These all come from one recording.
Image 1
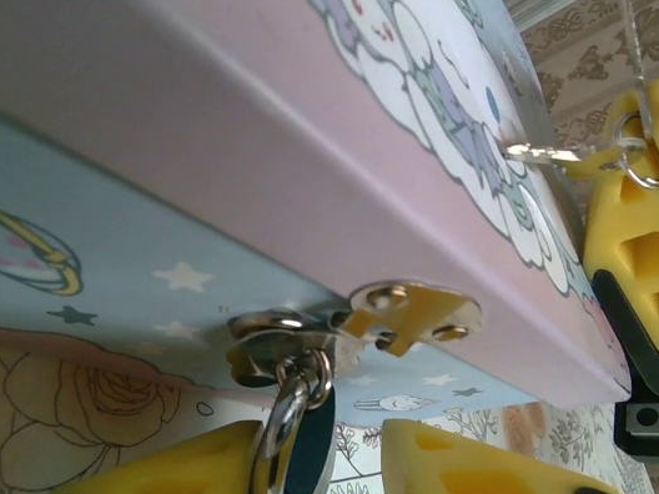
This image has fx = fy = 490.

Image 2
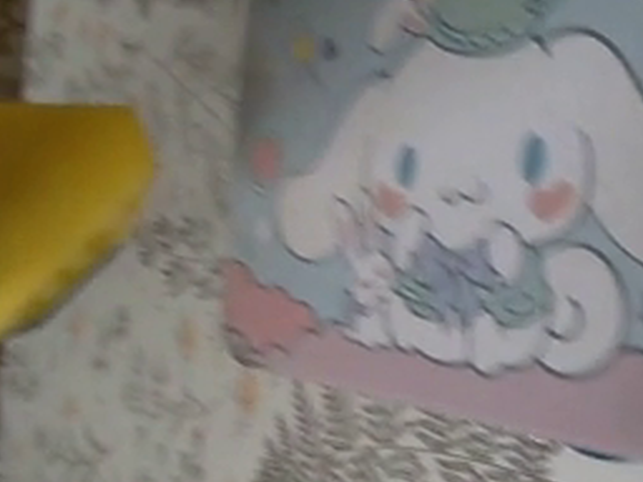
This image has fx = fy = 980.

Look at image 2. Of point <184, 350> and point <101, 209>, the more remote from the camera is point <184, 350>.
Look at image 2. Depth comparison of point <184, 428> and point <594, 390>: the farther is point <184, 428>.
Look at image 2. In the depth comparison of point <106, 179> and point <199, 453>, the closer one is point <106, 179>.
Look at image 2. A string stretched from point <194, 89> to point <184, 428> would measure 15.0 centimetres.
